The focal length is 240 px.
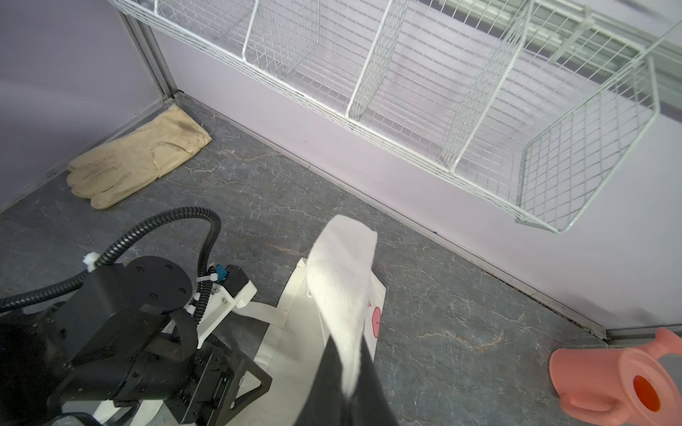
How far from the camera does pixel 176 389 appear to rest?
0.235m

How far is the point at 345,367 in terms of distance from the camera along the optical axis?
7.1 centimetres

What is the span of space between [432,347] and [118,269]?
45.7 cm

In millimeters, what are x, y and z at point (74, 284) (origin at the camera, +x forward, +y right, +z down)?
(193, -217, 58)

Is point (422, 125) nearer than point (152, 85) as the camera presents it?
Yes

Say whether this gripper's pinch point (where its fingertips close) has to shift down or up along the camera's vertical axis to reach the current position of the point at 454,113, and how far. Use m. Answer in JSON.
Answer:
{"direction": "up", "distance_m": 0.179}

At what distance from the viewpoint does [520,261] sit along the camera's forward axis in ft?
1.633

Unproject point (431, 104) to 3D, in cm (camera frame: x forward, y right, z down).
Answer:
(36.4, 13.6, -14.7)

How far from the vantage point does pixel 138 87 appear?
0.518m

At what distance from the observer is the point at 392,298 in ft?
1.509

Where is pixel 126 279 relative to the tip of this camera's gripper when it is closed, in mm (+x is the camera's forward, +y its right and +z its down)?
(91, -169, 2)

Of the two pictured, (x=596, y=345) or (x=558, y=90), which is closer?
(x=558, y=90)

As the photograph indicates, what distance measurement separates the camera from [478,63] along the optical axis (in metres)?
0.299

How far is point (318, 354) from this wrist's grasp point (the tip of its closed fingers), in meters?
0.347

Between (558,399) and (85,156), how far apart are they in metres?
0.998

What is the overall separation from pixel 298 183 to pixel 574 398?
2.023ft

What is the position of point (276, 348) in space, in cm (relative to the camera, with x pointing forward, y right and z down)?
(38.6, -10.6, 21.2)

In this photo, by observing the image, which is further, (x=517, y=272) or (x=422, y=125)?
(x=517, y=272)

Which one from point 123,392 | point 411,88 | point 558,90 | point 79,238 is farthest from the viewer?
point 79,238

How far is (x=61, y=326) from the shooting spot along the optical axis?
0.171 m

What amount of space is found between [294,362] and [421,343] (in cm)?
22.3

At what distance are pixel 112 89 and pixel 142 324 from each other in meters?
0.526

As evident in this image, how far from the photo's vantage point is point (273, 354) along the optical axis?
15.01 inches

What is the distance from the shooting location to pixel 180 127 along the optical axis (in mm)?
552

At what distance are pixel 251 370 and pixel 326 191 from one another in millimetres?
354

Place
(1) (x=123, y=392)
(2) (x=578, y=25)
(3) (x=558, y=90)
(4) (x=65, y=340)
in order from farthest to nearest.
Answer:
(3) (x=558, y=90)
(2) (x=578, y=25)
(1) (x=123, y=392)
(4) (x=65, y=340)

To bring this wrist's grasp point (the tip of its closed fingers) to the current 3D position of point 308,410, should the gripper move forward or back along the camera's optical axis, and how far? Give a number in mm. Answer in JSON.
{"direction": "back", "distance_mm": 37}
